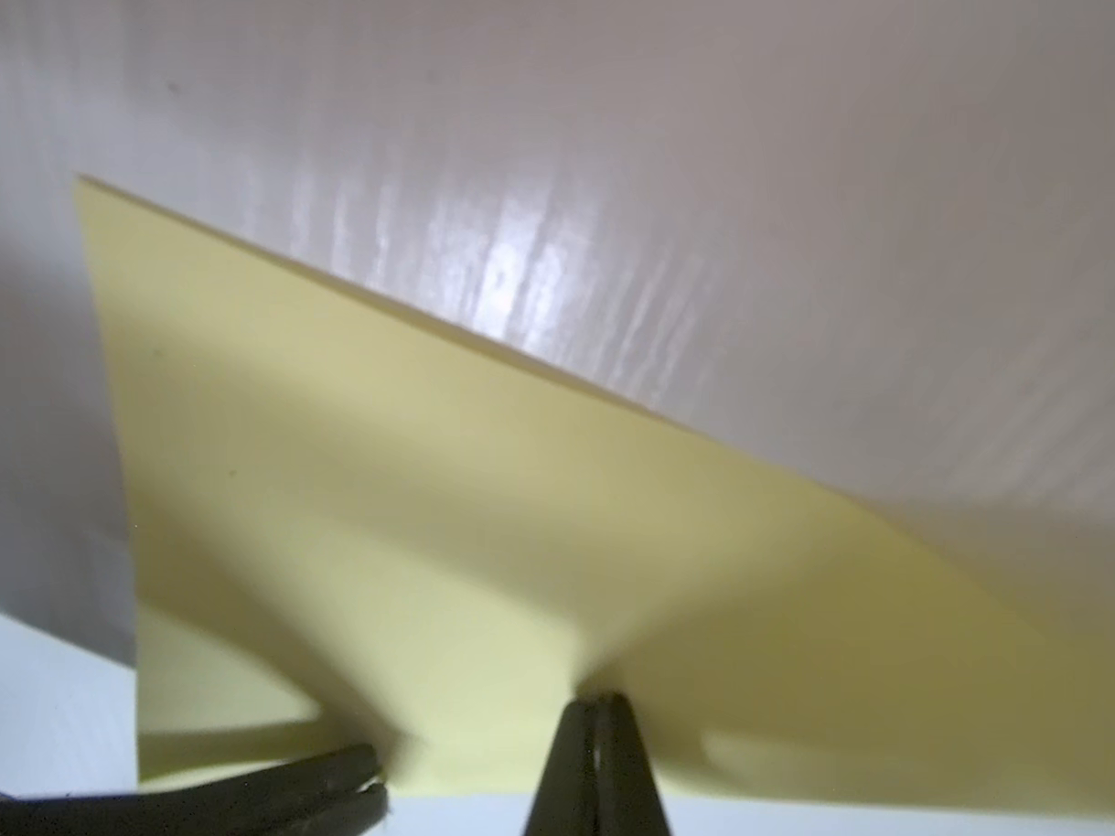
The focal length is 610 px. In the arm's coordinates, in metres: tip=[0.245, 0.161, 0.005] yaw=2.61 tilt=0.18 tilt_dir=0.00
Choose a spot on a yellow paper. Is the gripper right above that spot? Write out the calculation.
Yellow paper: at (460, 533)
Where the gripper would land: (594, 722)
Offset right in the picture ~ -0.018 m
Offset up in the picture ~ 0.036 m
Picture right, in the arm's axes = (cos(yaw), sin(yaw)) = (cos(2.61), sin(2.61)) = (-0.862, 0.507)
Picture up, in the arm's axes = (-sin(yaw), cos(yaw)) = (-0.507, -0.862)
Move = offset right * picture right + offset up * picture up = -0.018 * (-0.862, 0.507) + 0.036 * (-0.507, -0.862) = (-0.003, -0.040) m
New position = tip + move = (0.245, 0.161) + (-0.003, -0.040) = (0.242, 0.121) m
Distance to move = sqrt((-0.003)**2 + (-0.040)**2) = 0.040 m
Lined up (within 0.02 m)? 0.040 >= 0.02, so no
